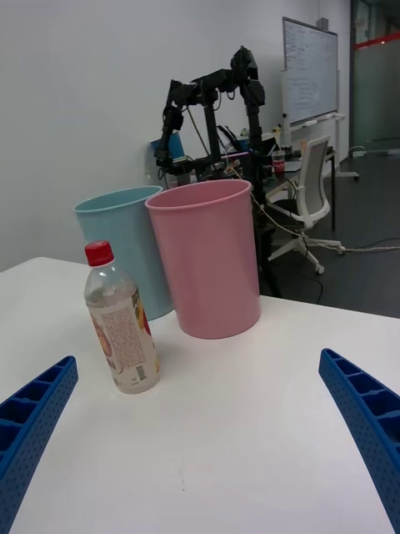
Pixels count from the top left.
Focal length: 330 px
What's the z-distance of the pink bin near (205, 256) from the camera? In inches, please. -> About 18.3 in
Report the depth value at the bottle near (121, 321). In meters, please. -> About 0.404 m
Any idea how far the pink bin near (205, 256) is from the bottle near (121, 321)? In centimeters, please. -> About 14.7 cm
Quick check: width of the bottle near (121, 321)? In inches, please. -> About 2.6 in
